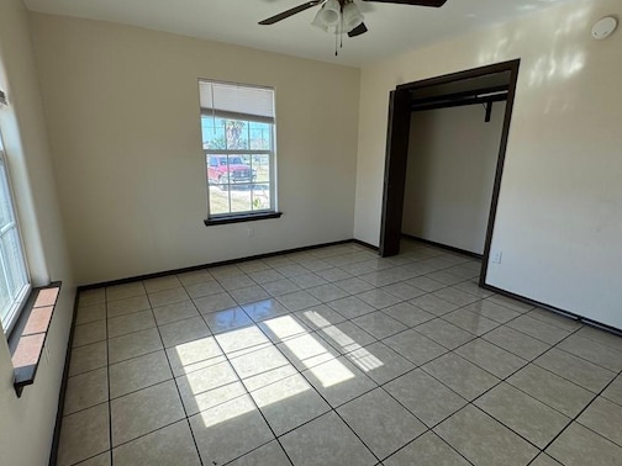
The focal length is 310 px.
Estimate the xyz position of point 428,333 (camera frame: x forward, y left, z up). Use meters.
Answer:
(2.48, -0.90, -0.77)

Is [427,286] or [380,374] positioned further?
[427,286]

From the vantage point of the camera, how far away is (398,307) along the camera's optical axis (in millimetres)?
2870

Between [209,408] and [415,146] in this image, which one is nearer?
[209,408]

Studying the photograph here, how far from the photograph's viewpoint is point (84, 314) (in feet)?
8.31

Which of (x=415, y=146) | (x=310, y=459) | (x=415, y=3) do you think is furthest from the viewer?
(x=415, y=146)

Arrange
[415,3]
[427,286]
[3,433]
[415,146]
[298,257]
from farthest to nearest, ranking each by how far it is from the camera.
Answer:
[415,146]
[298,257]
[427,286]
[415,3]
[3,433]

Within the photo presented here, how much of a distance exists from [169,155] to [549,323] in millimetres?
3716

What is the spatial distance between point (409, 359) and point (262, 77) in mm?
3130

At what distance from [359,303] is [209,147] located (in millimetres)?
2236

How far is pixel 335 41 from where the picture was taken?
3133 mm

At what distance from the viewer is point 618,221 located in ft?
7.86

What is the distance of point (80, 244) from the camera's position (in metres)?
2.84

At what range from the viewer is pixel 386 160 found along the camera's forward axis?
397 centimetres

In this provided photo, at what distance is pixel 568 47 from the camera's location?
8.09ft

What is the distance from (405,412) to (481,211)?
3264 millimetres

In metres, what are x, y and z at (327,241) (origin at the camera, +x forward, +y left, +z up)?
(4.58, -0.23, -0.12)

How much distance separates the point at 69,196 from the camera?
2.70 m

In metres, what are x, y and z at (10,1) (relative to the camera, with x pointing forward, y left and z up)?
(1.79, 1.83, 1.40)

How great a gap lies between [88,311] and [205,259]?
1260mm

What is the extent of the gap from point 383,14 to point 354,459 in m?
3.03

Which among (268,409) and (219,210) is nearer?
(268,409)

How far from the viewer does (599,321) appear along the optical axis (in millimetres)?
2591
